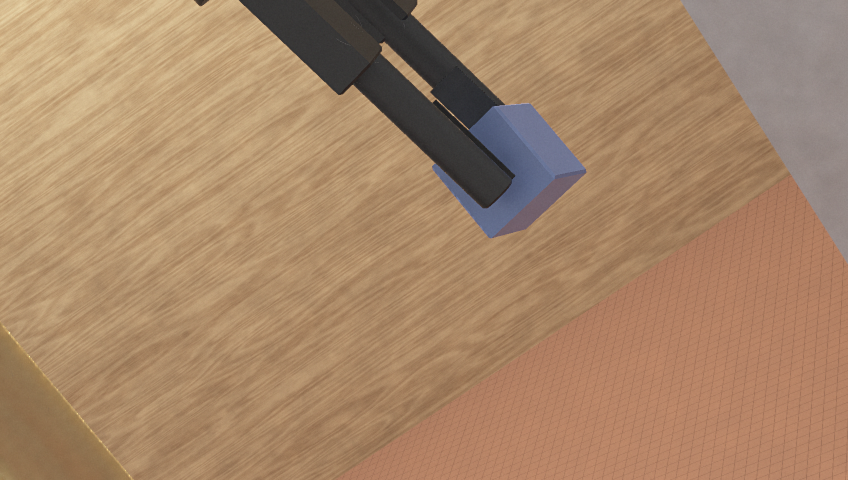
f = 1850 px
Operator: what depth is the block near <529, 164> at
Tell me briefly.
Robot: 0.7 m.
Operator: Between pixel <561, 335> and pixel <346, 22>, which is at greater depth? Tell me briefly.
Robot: It would be pixel <561, 335>.
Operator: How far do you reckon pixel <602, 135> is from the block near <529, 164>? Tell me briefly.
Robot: Just about 3.0 m.
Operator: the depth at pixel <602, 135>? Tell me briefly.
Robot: Maybe 3.7 m.
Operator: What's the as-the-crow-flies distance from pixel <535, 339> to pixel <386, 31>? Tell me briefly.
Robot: About 3.1 m.
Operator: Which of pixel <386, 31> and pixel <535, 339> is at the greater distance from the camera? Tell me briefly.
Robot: That's pixel <535, 339>.
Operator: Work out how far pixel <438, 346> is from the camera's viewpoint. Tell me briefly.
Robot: That's 3.8 m.
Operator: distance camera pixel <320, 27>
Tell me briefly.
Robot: Roughly 0.7 m.
